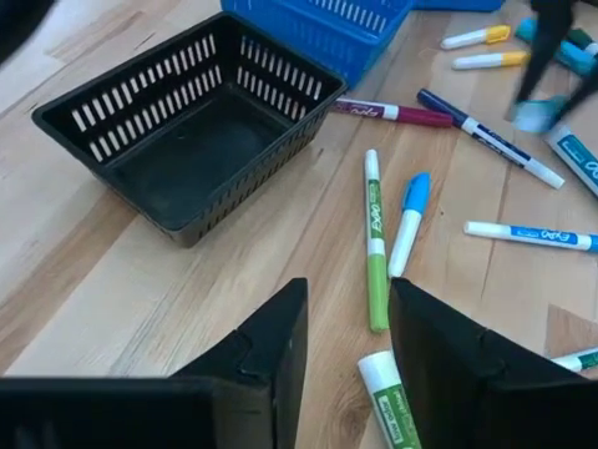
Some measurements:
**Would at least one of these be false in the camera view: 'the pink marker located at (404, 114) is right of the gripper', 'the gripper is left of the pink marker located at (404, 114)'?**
no

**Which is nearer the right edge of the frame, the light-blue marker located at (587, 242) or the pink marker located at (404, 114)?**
the light-blue marker

